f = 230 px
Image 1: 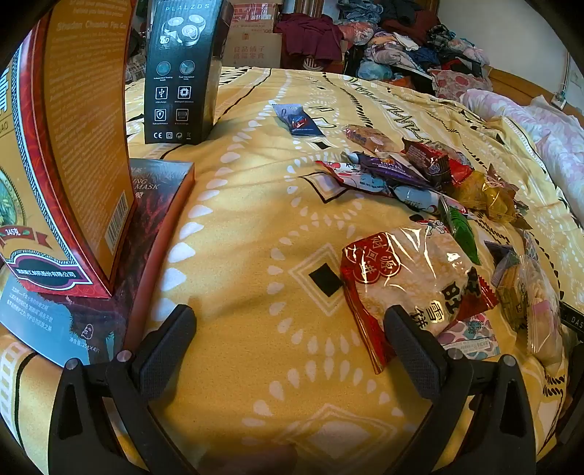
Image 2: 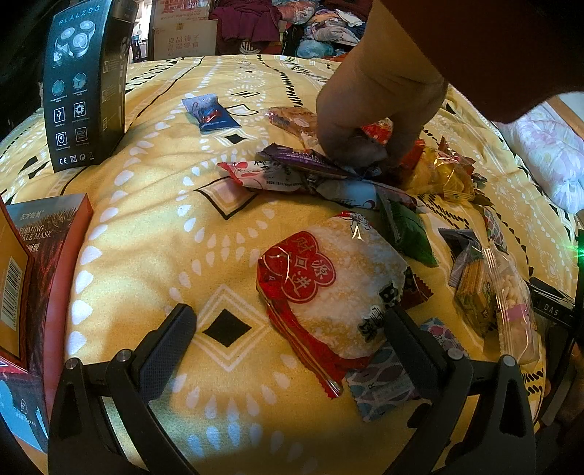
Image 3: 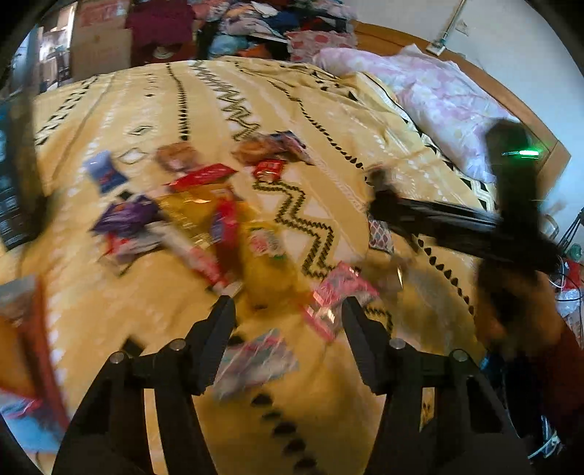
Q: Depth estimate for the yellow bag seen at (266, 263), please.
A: 19.2 centimeters
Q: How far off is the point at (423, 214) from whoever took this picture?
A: 13.9 centimeters
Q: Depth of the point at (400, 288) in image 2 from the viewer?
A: 10.7 centimeters
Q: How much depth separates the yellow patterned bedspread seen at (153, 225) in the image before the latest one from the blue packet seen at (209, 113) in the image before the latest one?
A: 9.4 centimeters
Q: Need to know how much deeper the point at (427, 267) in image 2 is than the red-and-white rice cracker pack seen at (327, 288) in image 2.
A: 4.5 centimeters
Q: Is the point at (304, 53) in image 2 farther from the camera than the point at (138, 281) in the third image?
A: yes
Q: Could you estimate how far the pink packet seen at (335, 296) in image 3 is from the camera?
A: 21.3 centimeters
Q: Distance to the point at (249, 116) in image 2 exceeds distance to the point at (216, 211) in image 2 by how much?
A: 12.1 centimeters
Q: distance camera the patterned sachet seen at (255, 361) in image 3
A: 16.3 centimeters
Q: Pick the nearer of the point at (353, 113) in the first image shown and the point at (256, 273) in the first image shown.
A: the point at (256, 273) in the first image shown
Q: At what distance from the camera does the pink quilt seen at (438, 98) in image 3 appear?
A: 46.6 centimeters
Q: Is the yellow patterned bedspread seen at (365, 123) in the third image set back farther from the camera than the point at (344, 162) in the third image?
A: yes
